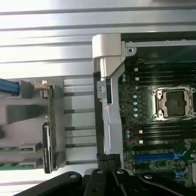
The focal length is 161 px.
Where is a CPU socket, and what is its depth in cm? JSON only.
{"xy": [173, 103], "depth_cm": 36.2}
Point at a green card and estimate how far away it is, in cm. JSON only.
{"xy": [50, 110], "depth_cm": 29.5}
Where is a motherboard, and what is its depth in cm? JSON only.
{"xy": [172, 122], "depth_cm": 36.2}
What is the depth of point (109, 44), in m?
0.212
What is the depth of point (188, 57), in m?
0.326
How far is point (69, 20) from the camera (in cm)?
38.0
